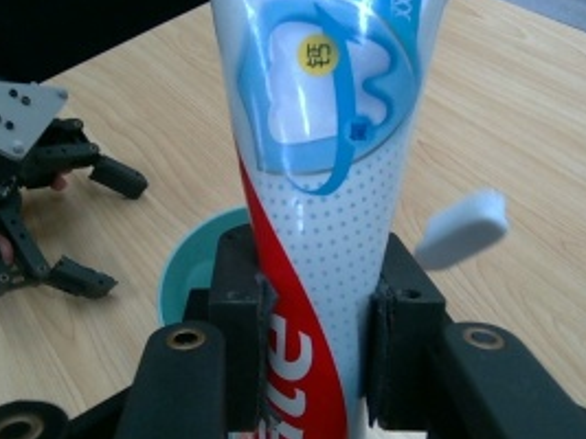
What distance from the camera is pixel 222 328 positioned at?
0.244 feet

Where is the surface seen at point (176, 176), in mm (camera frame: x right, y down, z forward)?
(-95, -35, 383)

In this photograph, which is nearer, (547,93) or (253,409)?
(253,409)

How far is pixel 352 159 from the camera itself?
7.4cm

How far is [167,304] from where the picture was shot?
0.672 ft

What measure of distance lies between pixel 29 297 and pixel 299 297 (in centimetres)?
31.1

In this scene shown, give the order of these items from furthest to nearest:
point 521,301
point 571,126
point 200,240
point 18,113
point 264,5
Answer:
point 571,126 > point 521,301 > point 18,113 > point 200,240 > point 264,5

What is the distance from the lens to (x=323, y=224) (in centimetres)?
7.6

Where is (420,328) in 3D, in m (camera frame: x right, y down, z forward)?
(0.020, 0.017, 0.077)

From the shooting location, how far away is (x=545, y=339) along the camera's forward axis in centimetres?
27.6

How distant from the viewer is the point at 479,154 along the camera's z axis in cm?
36.7

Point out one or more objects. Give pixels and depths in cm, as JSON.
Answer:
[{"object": "cup", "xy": [189, 273], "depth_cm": 21.9}]

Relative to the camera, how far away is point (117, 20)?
1127mm

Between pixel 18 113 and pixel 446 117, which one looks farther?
pixel 446 117

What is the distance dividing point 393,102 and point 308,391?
49 millimetres

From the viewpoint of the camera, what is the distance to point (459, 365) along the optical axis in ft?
0.22

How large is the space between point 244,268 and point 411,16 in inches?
1.90
